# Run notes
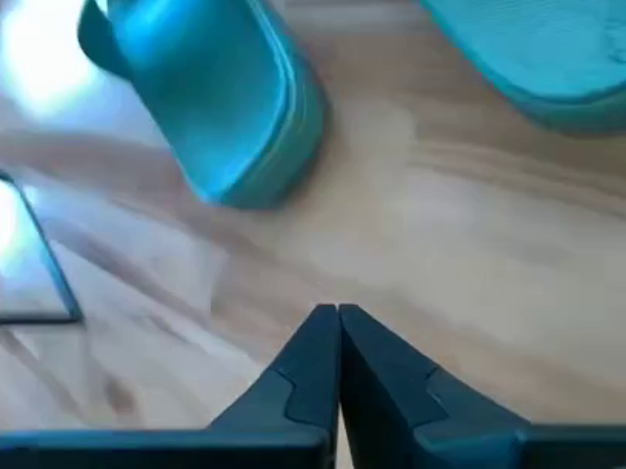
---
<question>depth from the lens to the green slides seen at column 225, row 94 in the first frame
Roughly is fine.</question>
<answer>about 25cm</answer>
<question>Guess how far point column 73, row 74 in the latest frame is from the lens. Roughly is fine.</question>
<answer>about 41cm</answer>
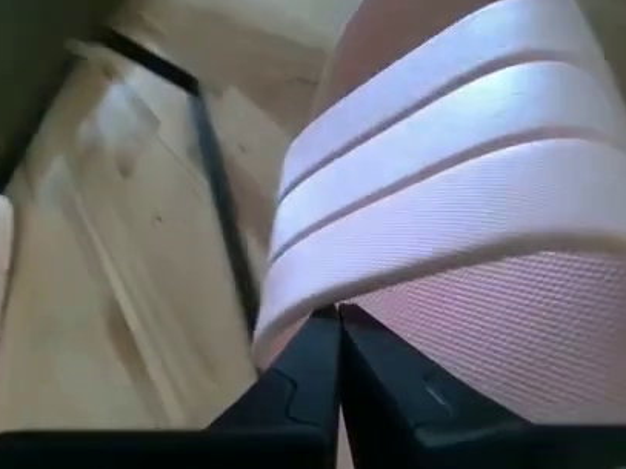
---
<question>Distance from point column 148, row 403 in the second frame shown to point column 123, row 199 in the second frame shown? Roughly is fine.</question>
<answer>about 13cm</answer>
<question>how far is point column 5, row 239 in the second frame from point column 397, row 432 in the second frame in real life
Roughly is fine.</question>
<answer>about 41cm</answer>
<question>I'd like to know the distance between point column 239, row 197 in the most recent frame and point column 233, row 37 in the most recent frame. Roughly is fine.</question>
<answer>about 10cm</answer>
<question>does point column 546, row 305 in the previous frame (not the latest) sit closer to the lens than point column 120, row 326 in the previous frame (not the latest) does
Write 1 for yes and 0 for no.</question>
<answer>1</answer>
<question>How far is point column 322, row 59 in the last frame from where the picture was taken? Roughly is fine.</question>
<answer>about 23cm</answer>
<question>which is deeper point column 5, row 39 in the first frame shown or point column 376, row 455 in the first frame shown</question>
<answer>point column 5, row 39 in the first frame shown</answer>
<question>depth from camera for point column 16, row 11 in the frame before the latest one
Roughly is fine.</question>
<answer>about 51cm</answer>
